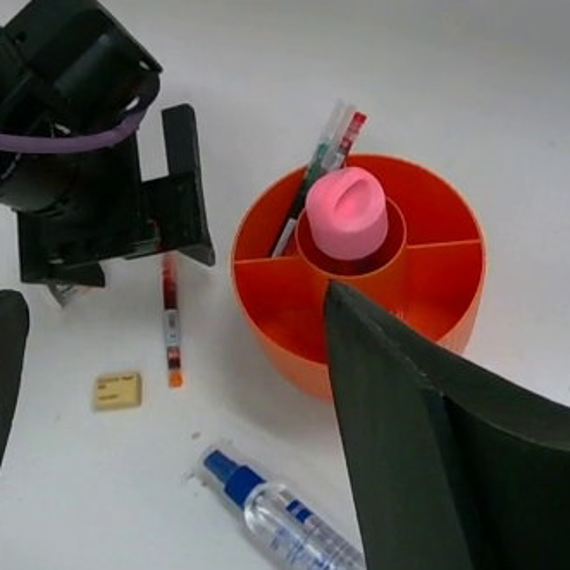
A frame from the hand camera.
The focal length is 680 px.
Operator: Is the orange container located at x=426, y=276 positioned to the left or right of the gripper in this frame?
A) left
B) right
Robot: B) right
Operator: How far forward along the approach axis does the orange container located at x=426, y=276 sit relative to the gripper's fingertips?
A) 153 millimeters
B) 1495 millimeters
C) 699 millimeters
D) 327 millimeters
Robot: A) 153 millimeters
